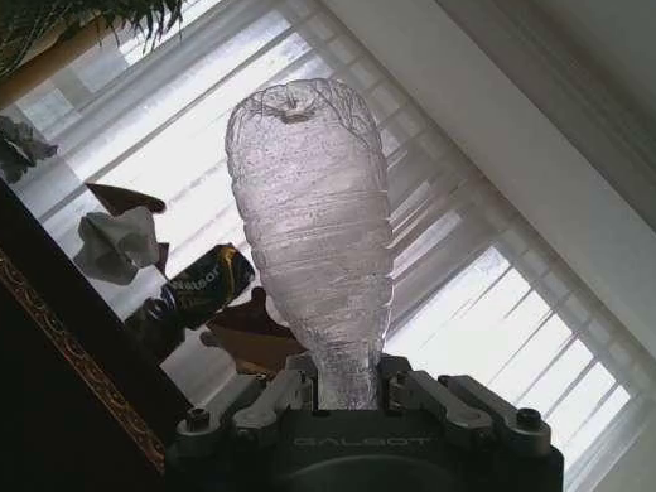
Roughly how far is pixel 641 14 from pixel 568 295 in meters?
1.588

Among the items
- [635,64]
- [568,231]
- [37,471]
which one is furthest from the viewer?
[568,231]

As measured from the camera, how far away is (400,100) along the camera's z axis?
2844mm

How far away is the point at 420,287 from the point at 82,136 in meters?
1.987

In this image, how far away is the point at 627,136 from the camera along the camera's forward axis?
191.8 cm

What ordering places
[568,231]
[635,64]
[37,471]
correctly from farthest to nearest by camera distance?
[568,231], [635,64], [37,471]

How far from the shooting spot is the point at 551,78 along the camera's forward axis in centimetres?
194.6

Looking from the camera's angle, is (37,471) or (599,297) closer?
(37,471)

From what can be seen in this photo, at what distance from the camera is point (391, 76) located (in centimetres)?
286.5

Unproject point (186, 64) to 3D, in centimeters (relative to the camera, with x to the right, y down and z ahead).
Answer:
(-79.1, -101.2, 274.2)

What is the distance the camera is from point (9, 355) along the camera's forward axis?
31.1 cm

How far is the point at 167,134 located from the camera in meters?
2.647

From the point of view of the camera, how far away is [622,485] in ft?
6.522

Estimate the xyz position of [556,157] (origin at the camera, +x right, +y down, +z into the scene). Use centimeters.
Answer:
(94.2, -36.6, 203.2)

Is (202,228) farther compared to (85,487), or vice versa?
(202,228)

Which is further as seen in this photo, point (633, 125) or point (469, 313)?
point (469, 313)

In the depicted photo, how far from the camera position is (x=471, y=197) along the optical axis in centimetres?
282.3

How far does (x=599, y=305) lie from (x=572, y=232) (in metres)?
0.714

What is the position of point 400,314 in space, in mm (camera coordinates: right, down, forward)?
(387, 367, 2628)

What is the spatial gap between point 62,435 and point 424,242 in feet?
8.349

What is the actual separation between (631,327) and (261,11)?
2.636 m

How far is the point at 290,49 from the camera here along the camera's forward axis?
9.258 ft

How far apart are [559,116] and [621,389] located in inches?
66.10
